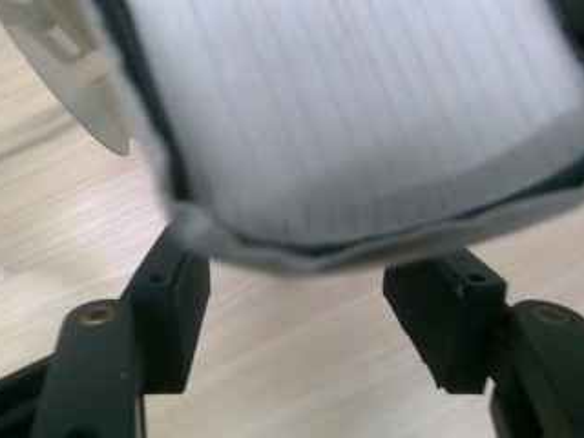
Can you tell how far the spot at (90, 322) is from the camera? (in inches) about 2.5 inches
i need the depth for the spot at (356, 369)
(in inches) about 9.2 inches
In this picture, how far from the camera is the spot at (117, 289)? (in inches) about 9.0 inches
Estimate depth: the spot at (59, 238). (in inches) about 9.1 inches
Depth reading at the spot at (420, 395)? (in inches) about 9.2 inches
what depth is the spot at (349, 281) at
(in inches) about 9.4 inches
